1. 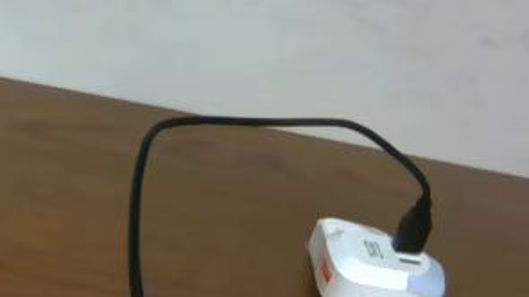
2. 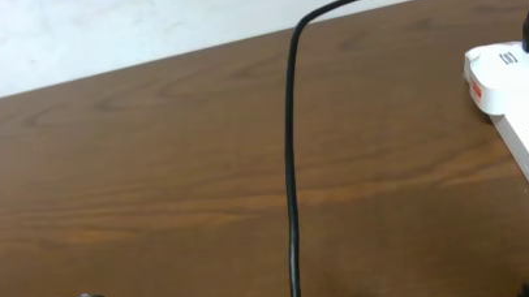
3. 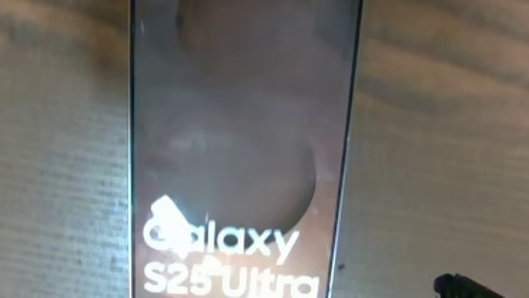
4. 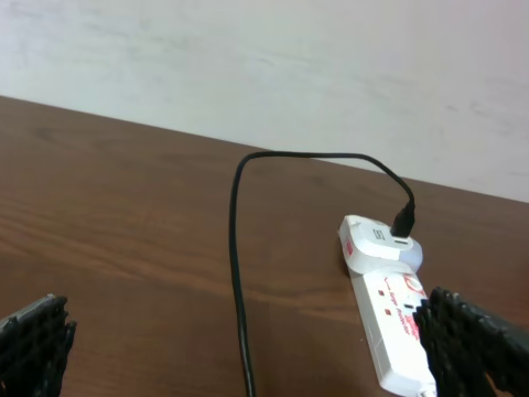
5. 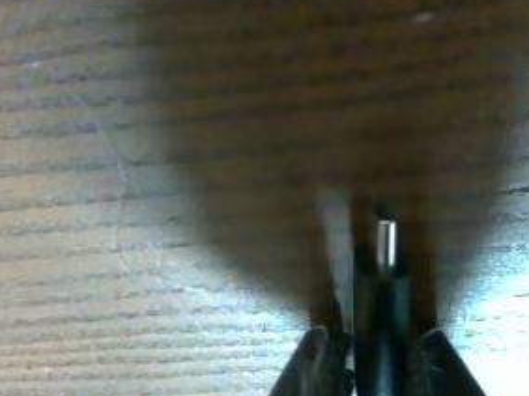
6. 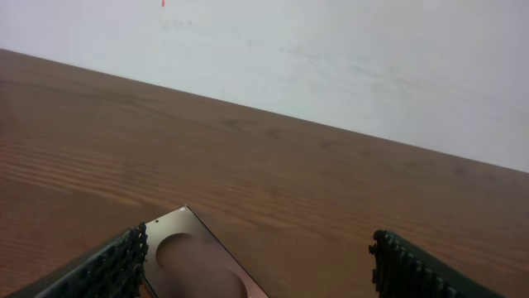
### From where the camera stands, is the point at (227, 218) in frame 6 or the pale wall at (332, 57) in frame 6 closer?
The point at (227, 218) in frame 6.

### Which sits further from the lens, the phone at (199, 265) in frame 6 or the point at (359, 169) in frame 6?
The point at (359, 169) in frame 6.

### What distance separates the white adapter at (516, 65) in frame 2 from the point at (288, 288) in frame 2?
0.224 m.

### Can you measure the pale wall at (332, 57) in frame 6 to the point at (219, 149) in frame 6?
0.314 m.

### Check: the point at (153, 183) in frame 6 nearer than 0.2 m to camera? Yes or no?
No.

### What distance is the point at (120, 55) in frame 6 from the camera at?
0.553 m.

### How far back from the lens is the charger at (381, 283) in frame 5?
0.085 m.

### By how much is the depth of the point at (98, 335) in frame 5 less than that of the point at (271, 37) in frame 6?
0.434 m.

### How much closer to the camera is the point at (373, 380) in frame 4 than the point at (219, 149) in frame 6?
0.156 m.

